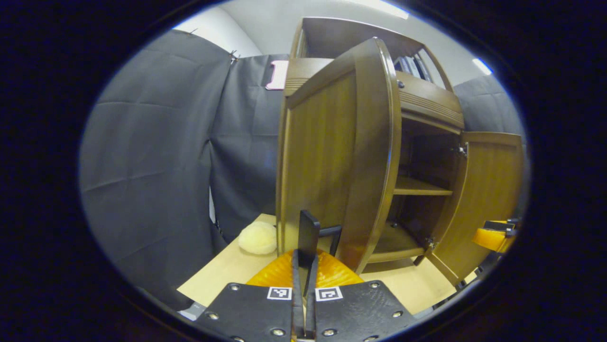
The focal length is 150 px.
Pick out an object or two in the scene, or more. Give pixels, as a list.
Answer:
- pale fluffy ball [258, 237]

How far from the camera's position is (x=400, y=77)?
0.139 m

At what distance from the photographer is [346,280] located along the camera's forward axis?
0.071 meters
